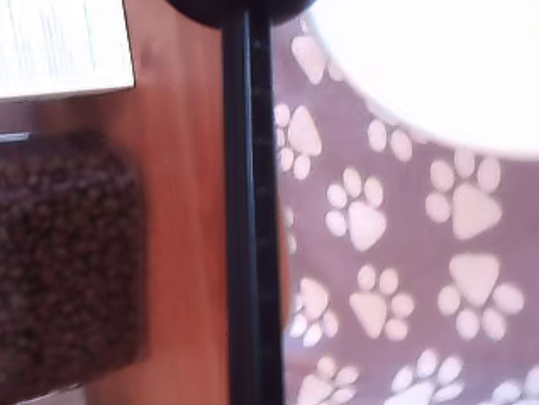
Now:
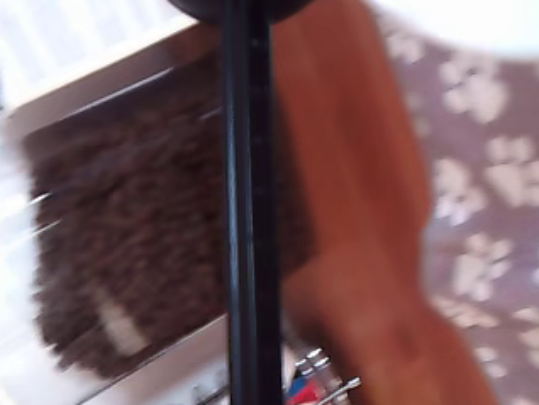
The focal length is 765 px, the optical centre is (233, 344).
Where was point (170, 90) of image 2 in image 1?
[32, 150]
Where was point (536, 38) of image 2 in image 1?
[498, 131]
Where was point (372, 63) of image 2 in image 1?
hidden
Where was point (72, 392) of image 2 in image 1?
out of view
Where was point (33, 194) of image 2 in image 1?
out of view
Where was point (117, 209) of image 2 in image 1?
out of view
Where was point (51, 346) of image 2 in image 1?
out of view
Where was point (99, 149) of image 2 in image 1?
out of view
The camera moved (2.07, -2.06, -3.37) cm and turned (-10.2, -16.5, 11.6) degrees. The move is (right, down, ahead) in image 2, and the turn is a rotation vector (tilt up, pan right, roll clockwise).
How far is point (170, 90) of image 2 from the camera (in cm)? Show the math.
Same point in image 1: (32, 150)
Lens distortion: small
Without the rotation = (32, 150) rotated by (10.2, 16.5, -11.6) degrees = (202, 32)
Disparity in y = 32 - 90 = -58 px
Pixels from centre = 32 - 344 = -312 px
Depth = (focal length * move down - pixels from centre * move ahead) / disparity = (765 * (-2.06) - (-312) * (-3.37)) / (-58) = (-1575.9 - 1051.44) / (-58) = -2627.34 / (-58) = 45.3 cm
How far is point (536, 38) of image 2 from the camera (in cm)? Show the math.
Same point in image 1: (498, 131)
Lens distortion: small
Without the rotation = (498, 131) rotated by (10.2, 16.5, -11.6) degrees = (736, -163)
Disparity in y = -163 - 38 = -201 px
Pixels from centre = -163 - 344 = -507 px
Depth = (focal length * move down - pixels from centre * move ahead) / disparity = (765 * (-2.06) - (-507) * (-3.37)) / (-201) = (-1575.9 - 1708.59) / (-201) = -3284.49 / (-201) = 16.3 cm
